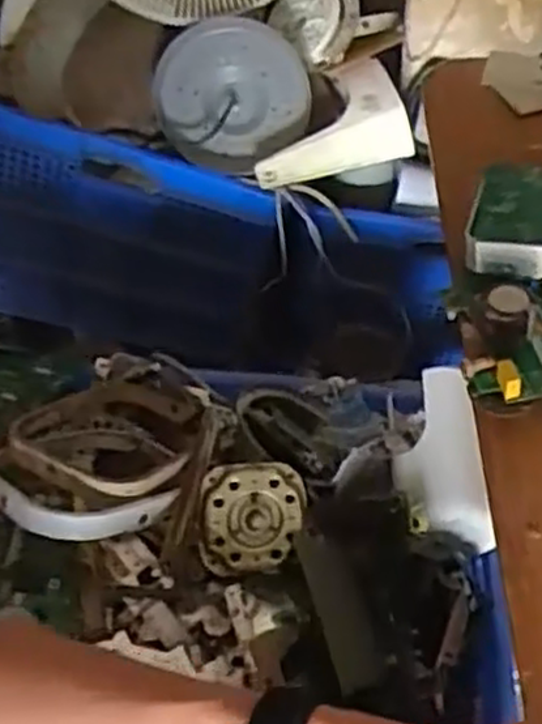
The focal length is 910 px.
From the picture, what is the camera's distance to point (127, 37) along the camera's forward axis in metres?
1.178

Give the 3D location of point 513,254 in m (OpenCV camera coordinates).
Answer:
(0.156, -0.069, 0.569)

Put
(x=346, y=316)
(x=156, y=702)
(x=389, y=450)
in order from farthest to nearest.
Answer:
1. (x=346, y=316)
2. (x=389, y=450)
3. (x=156, y=702)

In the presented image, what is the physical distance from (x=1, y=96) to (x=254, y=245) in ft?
1.161

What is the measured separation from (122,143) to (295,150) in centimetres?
22.1

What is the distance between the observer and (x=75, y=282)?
1.309 m

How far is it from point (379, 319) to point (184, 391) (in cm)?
49.9

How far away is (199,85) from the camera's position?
118.6cm

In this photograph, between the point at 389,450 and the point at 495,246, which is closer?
the point at 495,246

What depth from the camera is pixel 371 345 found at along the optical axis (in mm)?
1391

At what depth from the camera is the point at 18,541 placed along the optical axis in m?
0.789

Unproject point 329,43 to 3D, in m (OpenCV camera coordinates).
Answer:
(0.078, -0.422, 1.183)

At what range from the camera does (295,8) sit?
1177 mm

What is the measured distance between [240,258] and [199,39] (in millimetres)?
282

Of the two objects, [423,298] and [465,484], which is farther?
[423,298]

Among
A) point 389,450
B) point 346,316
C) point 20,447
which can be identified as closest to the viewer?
point 20,447

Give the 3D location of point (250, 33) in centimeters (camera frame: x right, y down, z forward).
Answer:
(-2.6, -41.4, 113.6)

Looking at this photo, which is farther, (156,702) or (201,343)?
(201,343)

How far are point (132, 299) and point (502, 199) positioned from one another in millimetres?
798

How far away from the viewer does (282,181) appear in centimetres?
113.8

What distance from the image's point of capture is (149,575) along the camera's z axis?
0.775 meters

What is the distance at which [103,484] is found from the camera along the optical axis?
76.2 cm

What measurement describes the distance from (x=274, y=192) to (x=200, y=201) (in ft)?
0.330
